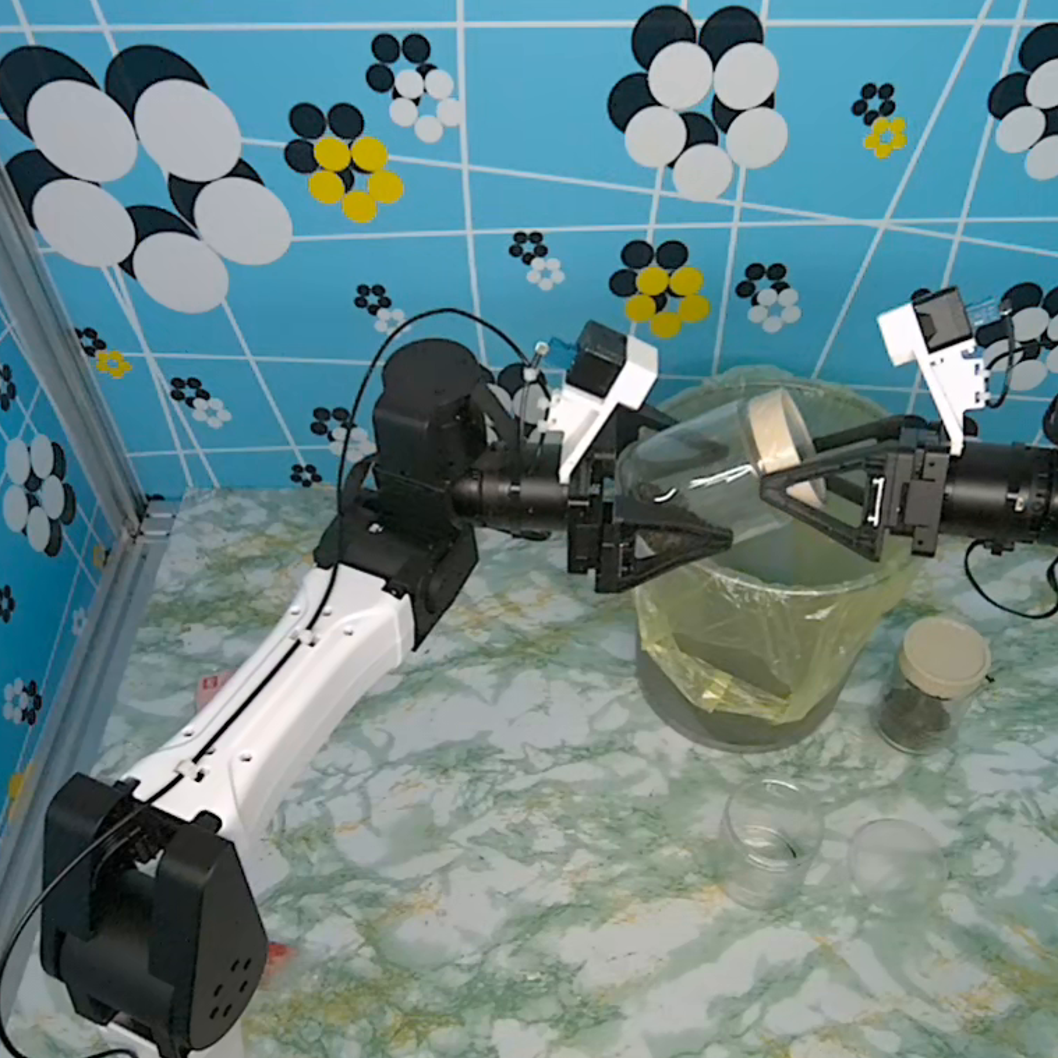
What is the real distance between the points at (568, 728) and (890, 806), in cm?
32.0
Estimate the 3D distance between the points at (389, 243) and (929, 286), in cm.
54.5
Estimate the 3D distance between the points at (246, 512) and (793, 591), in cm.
71.5
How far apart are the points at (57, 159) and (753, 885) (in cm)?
91.5
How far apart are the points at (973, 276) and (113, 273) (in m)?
0.864
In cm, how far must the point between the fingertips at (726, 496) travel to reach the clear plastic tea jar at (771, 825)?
42.2
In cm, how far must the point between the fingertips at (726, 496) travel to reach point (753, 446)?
5.8
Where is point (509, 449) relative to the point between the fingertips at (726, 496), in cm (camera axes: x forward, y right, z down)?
-0.6, -13.9, -2.9
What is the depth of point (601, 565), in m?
0.623
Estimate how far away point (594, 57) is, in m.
0.882
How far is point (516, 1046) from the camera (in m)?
0.845
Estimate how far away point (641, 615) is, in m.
0.904
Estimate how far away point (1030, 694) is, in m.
1.063
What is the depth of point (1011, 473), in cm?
57.9
